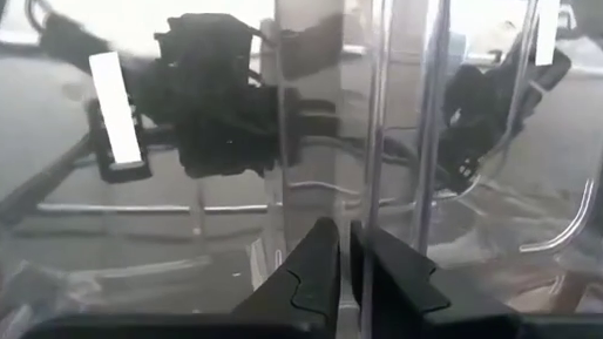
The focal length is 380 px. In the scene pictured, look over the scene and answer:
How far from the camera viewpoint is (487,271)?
0.195 metres

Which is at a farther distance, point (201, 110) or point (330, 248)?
point (201, 110)

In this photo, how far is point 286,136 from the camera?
0.511 ft

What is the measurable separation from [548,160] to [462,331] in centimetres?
18.9

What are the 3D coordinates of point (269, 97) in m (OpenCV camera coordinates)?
(-0.012, -0.028, 0.149)

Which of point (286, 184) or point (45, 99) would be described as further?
point (286, 184)

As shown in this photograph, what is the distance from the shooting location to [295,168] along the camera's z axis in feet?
0.528

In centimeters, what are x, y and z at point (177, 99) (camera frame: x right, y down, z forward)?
(-4.6, -2.6, 14.2)

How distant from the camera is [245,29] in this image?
13.7 cm

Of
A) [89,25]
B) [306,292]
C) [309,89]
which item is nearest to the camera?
[306,292]

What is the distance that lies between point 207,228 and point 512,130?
0.481ft

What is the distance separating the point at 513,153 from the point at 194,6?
15.6 centimetres

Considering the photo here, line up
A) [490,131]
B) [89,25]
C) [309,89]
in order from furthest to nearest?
[490,131] > [309,89] > [89,25]

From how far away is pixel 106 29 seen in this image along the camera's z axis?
12.8 centimetres

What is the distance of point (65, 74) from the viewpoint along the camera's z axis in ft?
0.429

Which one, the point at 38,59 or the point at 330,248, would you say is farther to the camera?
the point at 38,59

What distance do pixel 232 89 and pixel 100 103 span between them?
4.7cm

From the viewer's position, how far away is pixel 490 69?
164mm

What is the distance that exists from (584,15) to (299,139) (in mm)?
137

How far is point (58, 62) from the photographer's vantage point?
0.129 meters

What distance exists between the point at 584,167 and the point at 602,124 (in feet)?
0.073

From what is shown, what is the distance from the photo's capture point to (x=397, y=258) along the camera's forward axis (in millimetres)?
76

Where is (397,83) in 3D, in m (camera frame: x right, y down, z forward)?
(0.040, -0.036, 0.157)
